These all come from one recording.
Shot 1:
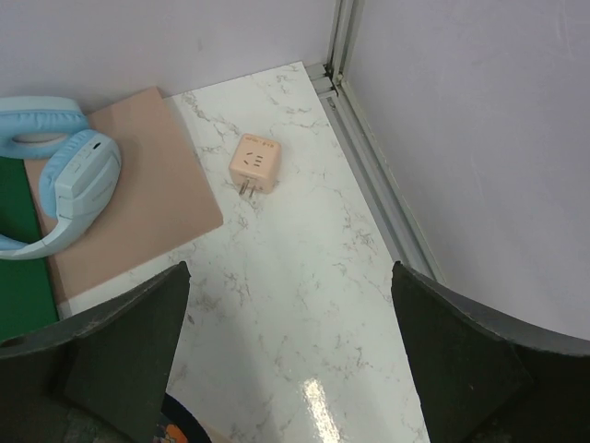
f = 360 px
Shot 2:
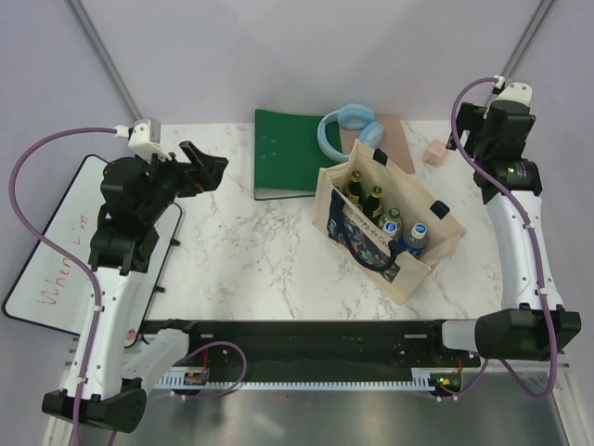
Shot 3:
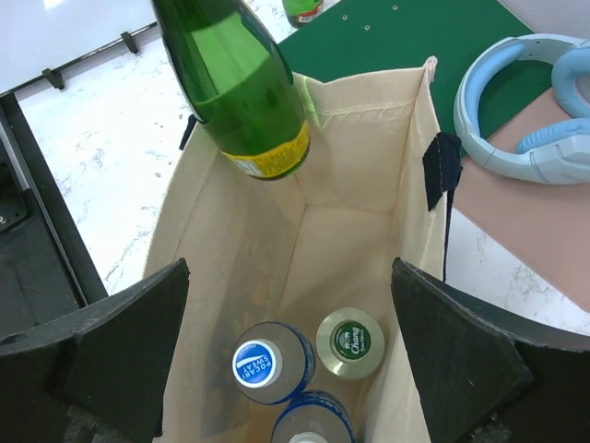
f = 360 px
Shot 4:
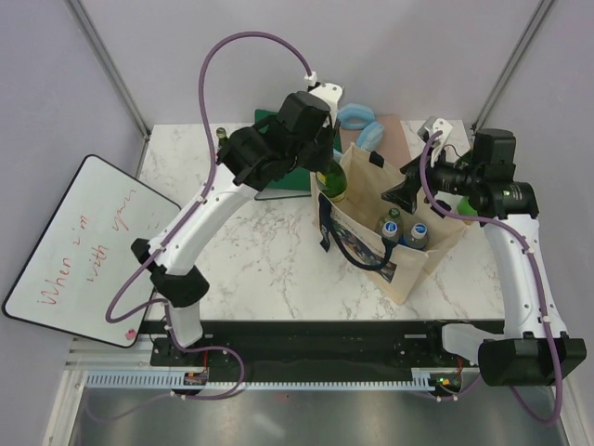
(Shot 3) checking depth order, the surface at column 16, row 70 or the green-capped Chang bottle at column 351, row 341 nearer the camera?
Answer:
The green-capped Chang bottle at column 351, row 341 is the nearer one.
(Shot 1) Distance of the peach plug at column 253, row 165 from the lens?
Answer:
Approximately 46.8 centimeters.
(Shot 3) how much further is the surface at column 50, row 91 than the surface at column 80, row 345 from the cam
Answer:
Something like 54.4 centimeters.
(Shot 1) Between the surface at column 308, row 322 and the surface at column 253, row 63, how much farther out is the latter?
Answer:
By about 10.5 centimeters.
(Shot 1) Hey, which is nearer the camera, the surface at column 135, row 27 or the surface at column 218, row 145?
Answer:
The surface at column 135, row 27 is in front.
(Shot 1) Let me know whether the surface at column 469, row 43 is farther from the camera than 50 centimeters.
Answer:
Nope.
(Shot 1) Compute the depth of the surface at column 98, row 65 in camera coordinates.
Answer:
47.1 centimeters or so.
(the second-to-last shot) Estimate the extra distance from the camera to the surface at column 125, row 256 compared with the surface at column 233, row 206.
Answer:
Approximately 18.9 centimeters.
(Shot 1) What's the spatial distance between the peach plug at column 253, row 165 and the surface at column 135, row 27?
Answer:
Just about 22.3 centimeters.
